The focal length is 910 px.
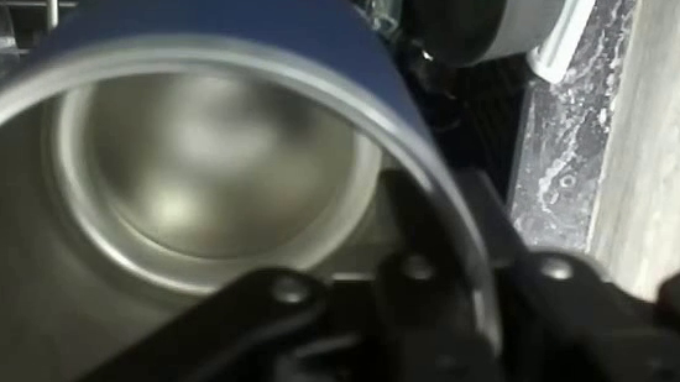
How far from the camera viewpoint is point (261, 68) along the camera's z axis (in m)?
0.125

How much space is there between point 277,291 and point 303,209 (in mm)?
107

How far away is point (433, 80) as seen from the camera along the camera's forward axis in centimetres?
34.7

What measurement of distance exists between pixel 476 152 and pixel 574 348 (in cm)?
26.3

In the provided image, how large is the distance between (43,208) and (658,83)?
1483 mm

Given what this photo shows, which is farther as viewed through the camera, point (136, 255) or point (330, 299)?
point (136, 255)

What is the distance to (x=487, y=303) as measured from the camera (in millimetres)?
131

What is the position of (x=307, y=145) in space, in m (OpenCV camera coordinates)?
(-0.008, -0.011, 0.223)

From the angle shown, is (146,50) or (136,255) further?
(136,255)

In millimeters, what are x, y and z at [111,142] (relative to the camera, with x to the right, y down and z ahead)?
(-53, -11, 208)

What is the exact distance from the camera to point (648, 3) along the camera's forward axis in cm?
146.7

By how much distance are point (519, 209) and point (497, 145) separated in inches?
8.75

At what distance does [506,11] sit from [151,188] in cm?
12.3

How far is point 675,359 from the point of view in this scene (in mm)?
104

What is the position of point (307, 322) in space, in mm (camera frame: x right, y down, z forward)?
(-4, 16, 116)

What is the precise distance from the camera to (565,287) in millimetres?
127

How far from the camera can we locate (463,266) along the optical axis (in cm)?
13.4

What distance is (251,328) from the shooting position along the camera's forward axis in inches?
4.42

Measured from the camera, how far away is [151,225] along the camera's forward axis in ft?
0.712

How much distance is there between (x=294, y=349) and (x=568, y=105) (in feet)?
1.482
